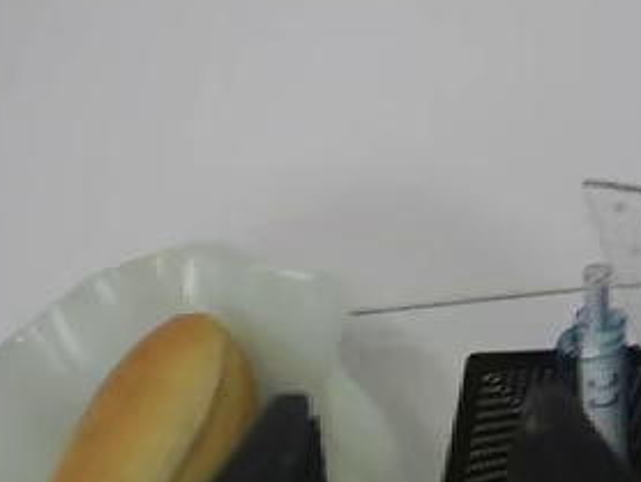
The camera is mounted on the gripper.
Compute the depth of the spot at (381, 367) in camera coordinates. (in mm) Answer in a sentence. The camera is separated from the spot at (381, 367) by 435 mm.
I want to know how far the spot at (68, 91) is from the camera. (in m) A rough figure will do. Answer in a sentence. The spot at (68, 91) is at a depth of 0.71 m.
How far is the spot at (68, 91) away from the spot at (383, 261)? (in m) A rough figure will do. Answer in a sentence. The distance of the spot at (68, 91) from the spot at (383, 261) is about 0.32 m.
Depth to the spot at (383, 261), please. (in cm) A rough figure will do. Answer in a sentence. The spot at (383, 261) has a depth from the camera of 47 cm.
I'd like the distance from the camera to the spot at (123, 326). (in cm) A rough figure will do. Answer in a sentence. Measured from the camera, the spot at (123, 326) is 47 cm away.
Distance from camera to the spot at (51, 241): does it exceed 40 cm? Yes
